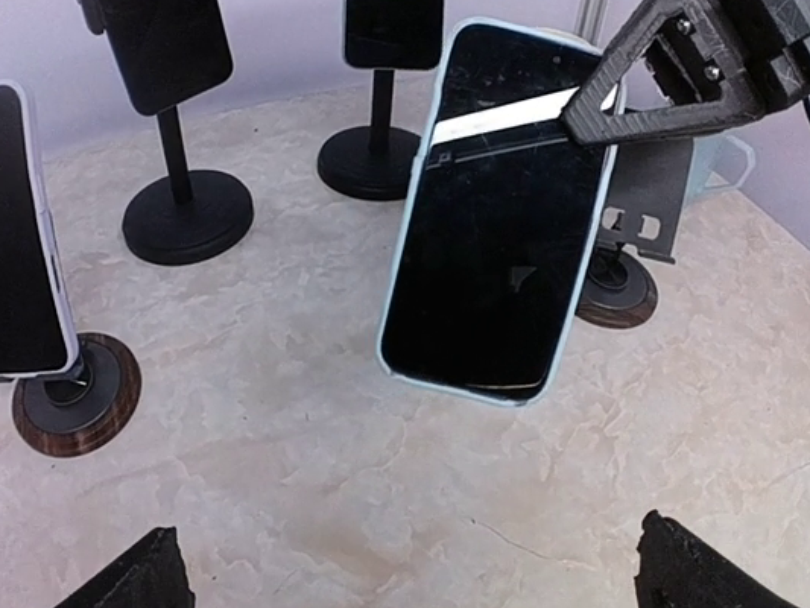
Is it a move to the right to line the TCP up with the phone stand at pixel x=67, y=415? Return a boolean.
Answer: False
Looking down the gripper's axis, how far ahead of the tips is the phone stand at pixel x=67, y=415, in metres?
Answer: It's 0.154m.
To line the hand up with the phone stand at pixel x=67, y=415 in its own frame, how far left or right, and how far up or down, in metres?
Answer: It's 0.205m left and 0.100m down in the gripper's frame.
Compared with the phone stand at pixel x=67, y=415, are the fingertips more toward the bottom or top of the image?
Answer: The fingertips are closer to the bottom edge than the phone stand at pixel x=67, y=415.
